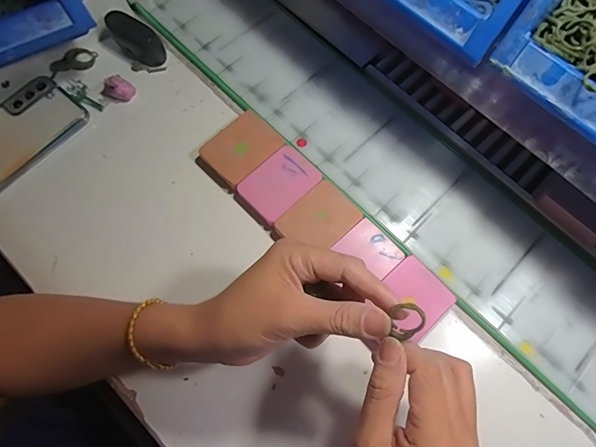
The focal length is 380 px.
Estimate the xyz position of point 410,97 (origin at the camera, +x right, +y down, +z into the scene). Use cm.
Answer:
(12.6, -13.8, 41.9)

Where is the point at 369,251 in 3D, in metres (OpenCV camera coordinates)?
(0.067, 0.026, 0.345)

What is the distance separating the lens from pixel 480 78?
29.5 centimetres

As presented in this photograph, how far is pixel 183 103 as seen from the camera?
0.428 meters

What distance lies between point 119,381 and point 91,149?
232mm

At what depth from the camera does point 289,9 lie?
468mm

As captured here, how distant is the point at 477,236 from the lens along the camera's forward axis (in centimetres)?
35.2

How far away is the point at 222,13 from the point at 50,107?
0.204 m

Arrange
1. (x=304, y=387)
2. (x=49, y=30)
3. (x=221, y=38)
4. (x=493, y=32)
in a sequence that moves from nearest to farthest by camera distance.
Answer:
(x=493, y=32)
(x=304, y=387)
(x=49, y=30)
(x=221, y=38)

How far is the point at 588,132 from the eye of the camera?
0.241 m

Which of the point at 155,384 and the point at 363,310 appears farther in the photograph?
the point at 155,384

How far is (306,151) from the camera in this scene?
0.395 metres

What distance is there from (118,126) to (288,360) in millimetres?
297

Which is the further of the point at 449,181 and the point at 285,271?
the point at 449,181

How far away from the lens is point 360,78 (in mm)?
425

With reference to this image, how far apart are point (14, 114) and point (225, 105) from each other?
0.685 ft

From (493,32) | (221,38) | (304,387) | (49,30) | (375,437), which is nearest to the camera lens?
(375,437)

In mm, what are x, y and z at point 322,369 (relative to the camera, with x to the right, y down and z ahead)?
(23, 129, 331)

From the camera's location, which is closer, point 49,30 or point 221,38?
point 49,30

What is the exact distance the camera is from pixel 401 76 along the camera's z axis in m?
0.427

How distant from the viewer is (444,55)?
301 mm

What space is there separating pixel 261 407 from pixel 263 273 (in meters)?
0.152

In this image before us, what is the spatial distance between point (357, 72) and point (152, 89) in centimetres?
22.3
